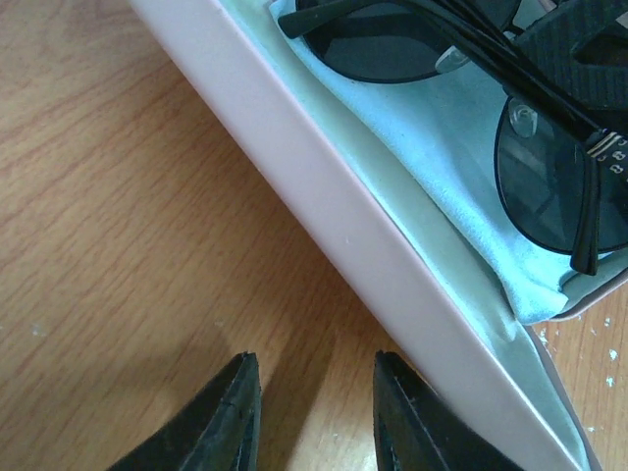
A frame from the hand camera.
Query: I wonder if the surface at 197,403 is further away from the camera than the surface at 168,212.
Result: no
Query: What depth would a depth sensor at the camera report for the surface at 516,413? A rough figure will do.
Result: 71 mm
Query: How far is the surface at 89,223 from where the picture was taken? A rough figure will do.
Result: 94 mm
